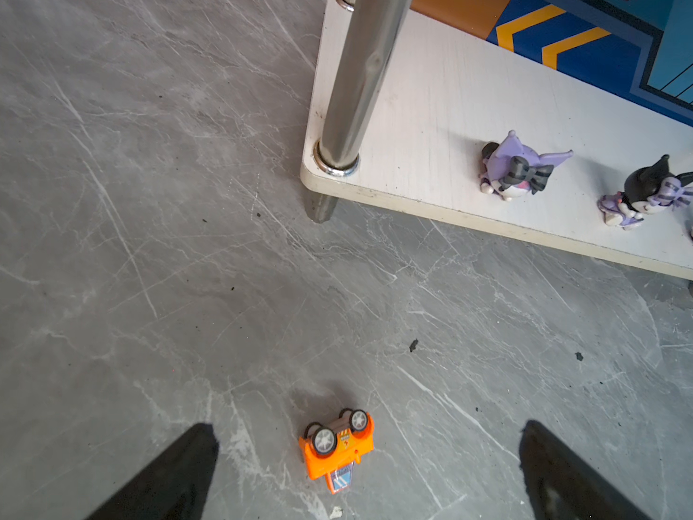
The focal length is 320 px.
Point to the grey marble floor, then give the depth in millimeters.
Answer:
(97, 227), 220 millimeters

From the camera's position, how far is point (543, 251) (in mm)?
312

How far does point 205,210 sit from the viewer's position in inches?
9.49

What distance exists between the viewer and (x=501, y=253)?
297mm

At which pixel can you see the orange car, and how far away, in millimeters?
(338, 444), 180 millimeters

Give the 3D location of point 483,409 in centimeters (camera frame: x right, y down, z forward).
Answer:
(10.6, 10.8, 23.8)

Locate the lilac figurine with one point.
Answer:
[513,171]

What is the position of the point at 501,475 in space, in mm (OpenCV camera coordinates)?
(113, 146, 223)

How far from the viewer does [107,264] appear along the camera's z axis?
0.213 meters

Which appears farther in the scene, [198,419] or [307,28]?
[307,28]

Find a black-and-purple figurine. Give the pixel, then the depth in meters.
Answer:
[646,190], 0.222 meters

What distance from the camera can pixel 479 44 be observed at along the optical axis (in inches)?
11.83

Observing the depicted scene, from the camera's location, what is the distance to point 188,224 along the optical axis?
0.770 ft

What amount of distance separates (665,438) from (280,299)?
0.362m

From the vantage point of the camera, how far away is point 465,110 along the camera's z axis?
25.9 centimetres

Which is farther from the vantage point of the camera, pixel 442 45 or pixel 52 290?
pixel 442 45

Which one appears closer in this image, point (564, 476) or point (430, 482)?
point (564, 476)

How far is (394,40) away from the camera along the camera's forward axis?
0.126 metres

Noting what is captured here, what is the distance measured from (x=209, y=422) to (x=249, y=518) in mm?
54

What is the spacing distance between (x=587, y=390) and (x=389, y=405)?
0.189 m
